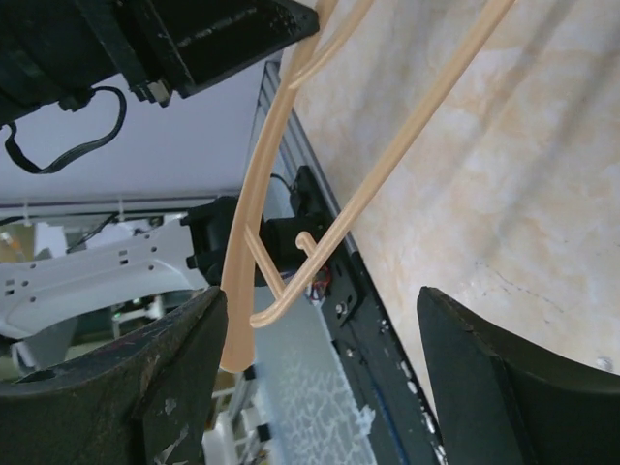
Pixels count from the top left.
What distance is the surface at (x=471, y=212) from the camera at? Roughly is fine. 28 cm
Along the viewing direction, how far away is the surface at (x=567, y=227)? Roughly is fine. 22 cm
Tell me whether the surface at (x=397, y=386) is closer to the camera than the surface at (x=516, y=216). No
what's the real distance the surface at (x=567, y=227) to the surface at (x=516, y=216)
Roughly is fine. 3 cm
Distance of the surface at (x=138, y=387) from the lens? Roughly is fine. 8 cm
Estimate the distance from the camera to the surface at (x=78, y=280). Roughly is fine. 41 cm
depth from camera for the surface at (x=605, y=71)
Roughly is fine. 19 cm
